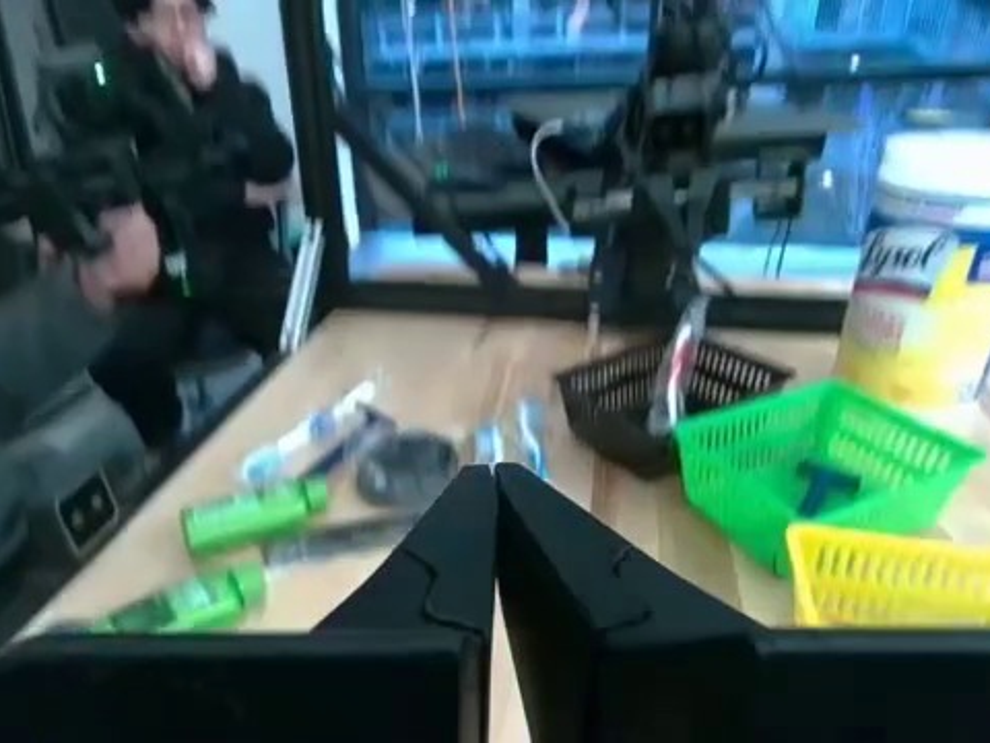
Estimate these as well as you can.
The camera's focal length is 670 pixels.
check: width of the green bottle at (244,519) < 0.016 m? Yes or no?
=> no
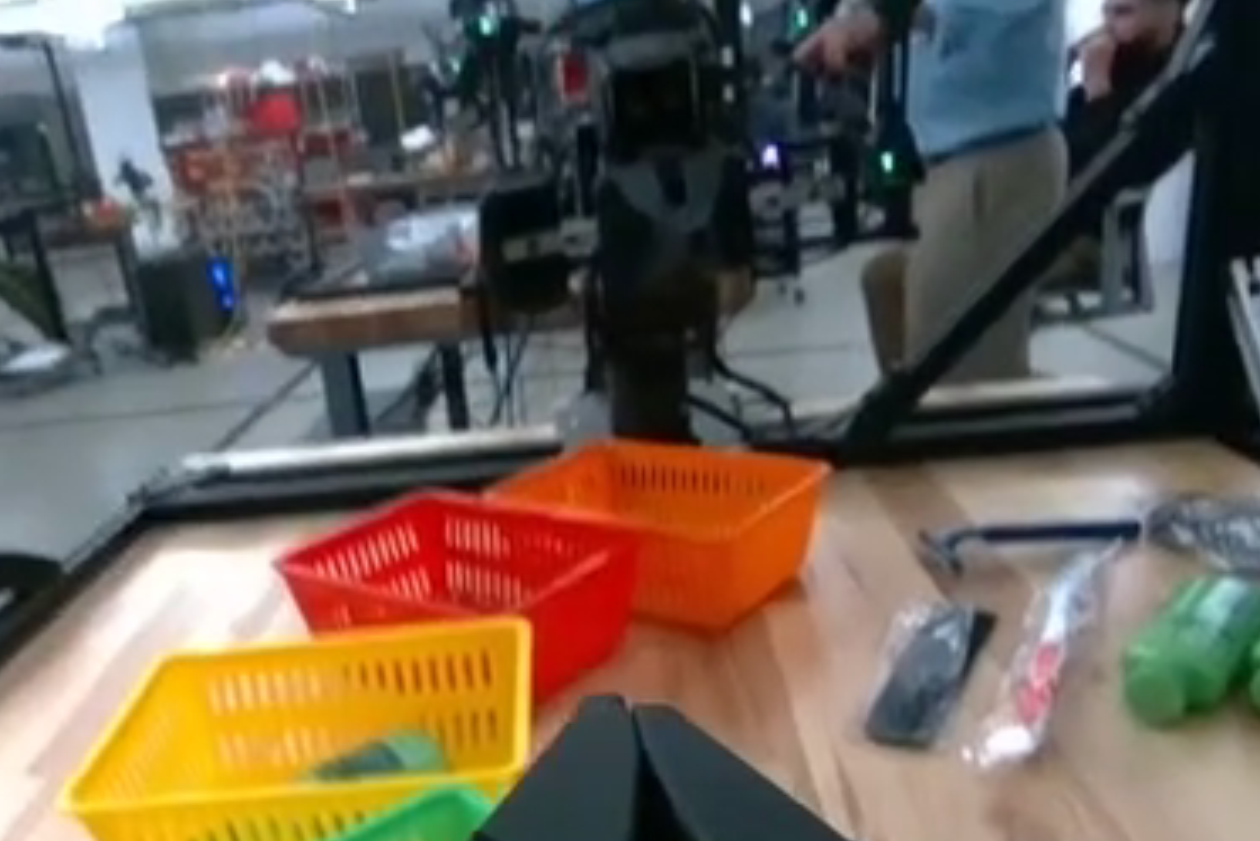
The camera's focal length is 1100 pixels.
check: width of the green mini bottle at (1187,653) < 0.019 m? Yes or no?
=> no
